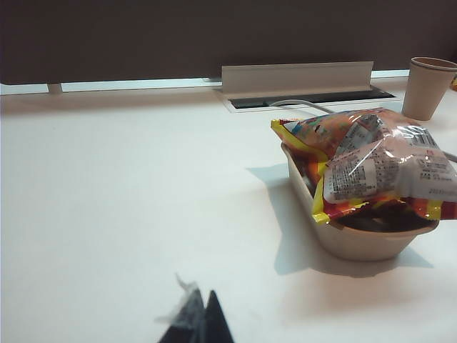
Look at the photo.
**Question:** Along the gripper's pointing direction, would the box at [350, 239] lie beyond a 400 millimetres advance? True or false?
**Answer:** False

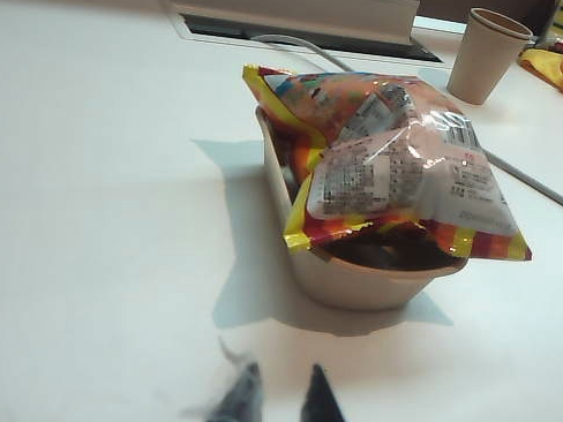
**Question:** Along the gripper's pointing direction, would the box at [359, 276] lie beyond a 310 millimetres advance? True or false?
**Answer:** False

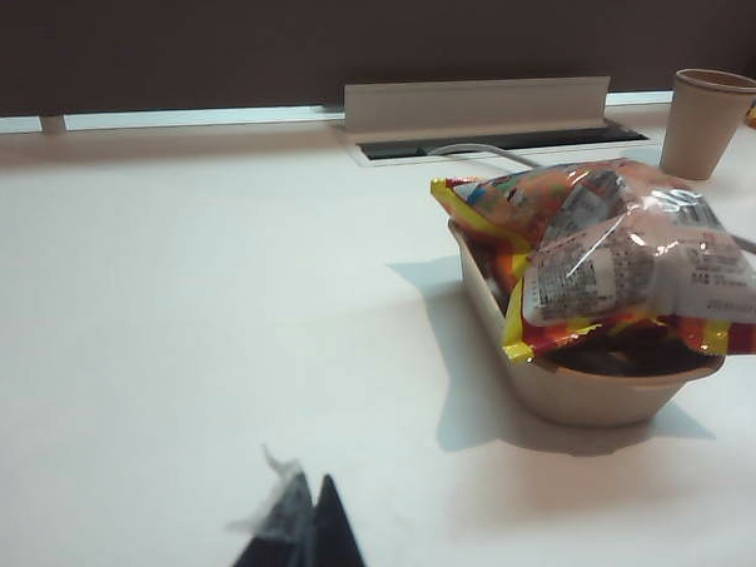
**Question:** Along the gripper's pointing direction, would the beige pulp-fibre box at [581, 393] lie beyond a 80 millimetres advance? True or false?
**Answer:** True

